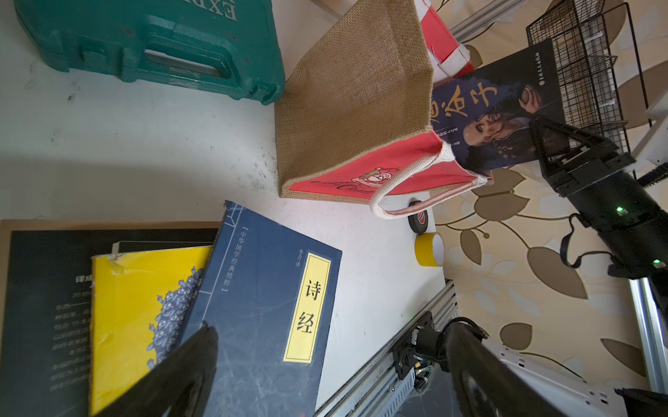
remaining stroke from the jaw tips to the yellow book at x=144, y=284 ... 5.1 cm
three-part gripper move to the green tool case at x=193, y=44 ... left 16.1 cm, then up 12.5 cm, then forward 25.7 cm
the canvas bag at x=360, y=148 left or right of hand ... right
fingertip-to-yellow book lateral offset ... left 12.2 cm
gripper line to the canvas bag, vertical (wrist cam) ... up 2.3 cm
